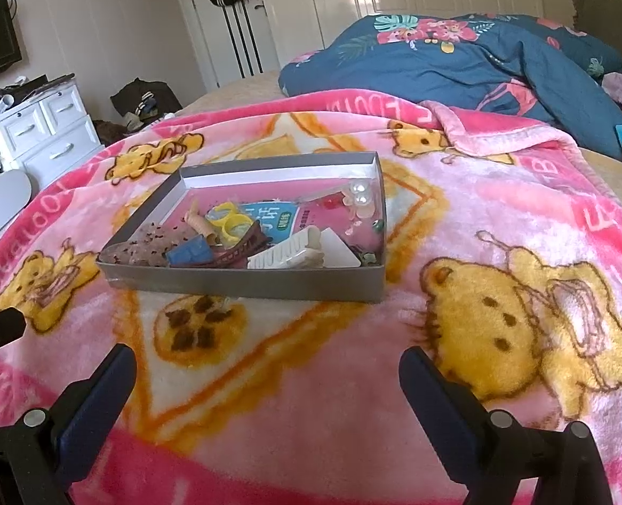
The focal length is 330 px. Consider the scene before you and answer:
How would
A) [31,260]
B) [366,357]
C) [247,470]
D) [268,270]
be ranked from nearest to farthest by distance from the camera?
[247,470]
[366,357]
[268,270]
[31,260]

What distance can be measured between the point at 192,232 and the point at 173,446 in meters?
0.24

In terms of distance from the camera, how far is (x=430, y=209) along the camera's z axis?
1.172ft

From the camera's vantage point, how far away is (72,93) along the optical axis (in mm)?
1176

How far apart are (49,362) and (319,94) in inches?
25.58

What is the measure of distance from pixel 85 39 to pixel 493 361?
2554 millimetres

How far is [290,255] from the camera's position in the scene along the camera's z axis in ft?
0.86

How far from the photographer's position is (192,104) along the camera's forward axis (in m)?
1.17

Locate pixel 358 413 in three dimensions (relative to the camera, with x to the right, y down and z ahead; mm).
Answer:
(33, 102, 190)

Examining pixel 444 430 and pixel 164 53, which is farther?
pixel 164 53

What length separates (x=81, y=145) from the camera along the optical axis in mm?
1280

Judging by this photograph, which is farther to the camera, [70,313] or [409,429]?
[70,313]

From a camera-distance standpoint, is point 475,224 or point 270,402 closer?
point 270,402

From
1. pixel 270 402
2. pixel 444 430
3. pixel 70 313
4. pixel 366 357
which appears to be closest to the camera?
pixel 444 430

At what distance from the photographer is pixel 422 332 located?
9.31 inches

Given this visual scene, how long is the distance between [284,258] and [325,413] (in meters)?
0.13

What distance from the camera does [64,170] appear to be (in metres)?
1.19

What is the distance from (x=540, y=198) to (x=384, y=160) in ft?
0.77

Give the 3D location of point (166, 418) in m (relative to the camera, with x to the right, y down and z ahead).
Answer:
(-0.100, 0.120, 0.196)

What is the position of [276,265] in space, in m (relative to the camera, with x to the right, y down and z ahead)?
(-0.029, 0.011, 0.269)

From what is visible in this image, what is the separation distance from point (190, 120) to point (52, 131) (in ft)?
3.19

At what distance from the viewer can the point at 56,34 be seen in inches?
48.03

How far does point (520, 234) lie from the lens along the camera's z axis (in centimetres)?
29.8
